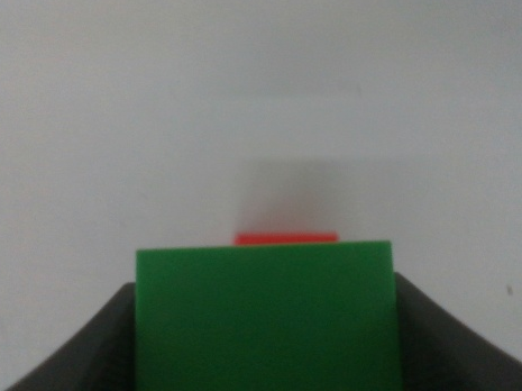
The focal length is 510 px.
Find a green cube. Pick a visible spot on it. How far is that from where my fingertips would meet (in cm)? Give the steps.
Where the fingertips would meet: at (273, 313), depth ≈ 11.9 cm
Green cube: at (268, 318), depth ≈ 10.7 cm
Forward = object depth - fingertip depth = 10.7 - 11.9 = -1.2 cm
Right of the fingertips ≈ -0.1 cm
Down from the fingertips ≈ -0.2 cm
Total distance = √(forward² + right² + down²) = √((-1.2)² + (-0.1)² + (-0.2)²) = 1.2 cm
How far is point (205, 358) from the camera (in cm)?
10.6
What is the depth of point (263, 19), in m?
0.316
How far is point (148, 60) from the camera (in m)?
0.305
